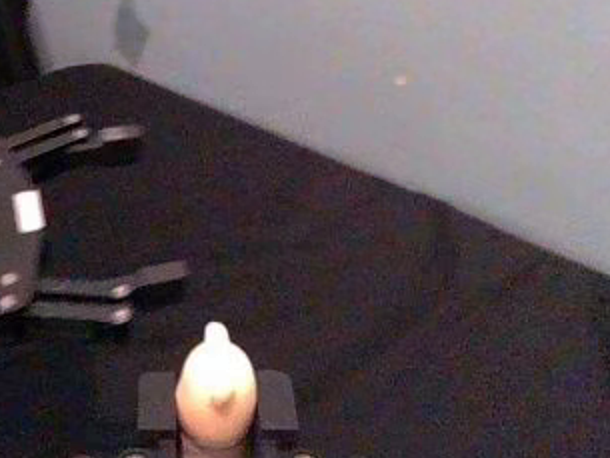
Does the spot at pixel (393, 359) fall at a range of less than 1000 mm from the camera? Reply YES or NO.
YES

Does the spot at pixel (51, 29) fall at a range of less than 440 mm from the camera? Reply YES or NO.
NO

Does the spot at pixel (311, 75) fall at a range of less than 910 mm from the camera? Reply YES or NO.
YES

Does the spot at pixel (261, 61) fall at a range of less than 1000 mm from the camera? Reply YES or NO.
YES

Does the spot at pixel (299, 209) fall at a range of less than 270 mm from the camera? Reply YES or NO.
NO

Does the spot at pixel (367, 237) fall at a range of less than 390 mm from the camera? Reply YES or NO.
NO

